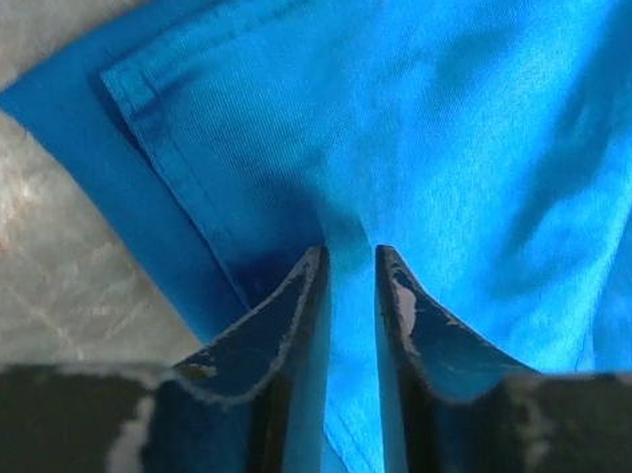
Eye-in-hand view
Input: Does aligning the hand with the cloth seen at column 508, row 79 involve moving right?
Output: Yes.
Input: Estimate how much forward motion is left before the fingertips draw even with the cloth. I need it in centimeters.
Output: 4.3
